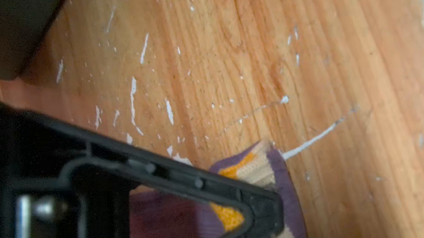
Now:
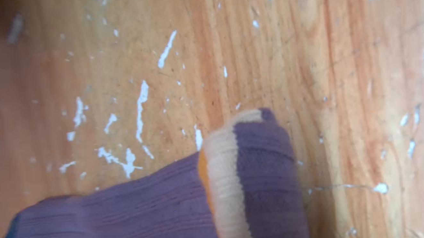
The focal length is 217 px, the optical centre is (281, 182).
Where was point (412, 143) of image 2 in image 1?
[297, 56]
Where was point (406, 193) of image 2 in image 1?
[301, 97]
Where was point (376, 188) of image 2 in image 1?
[281, 101]
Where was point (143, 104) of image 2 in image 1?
[134, 95]
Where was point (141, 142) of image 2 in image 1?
[135, 125]
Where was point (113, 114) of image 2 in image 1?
[117, 110]
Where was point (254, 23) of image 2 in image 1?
[191, 8]
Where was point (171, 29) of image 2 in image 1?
[145, 33]
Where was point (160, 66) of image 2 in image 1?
[141, 62]
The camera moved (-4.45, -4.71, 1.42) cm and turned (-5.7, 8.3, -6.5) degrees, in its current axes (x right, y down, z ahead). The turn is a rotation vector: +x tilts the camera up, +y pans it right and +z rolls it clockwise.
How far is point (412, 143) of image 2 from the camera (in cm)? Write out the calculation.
Same point in image 1: (297, 56)
Lens distortion: small, but non-square pixels can throw off triangulation
Depth by eye ≈ 7.4 cm
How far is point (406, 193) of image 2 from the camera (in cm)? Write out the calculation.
Same point in image 1: (301, 97)
Lens distortion: small, but non-square pixels can throw off triangulation
Depth by eye ≈ 7.6 cm
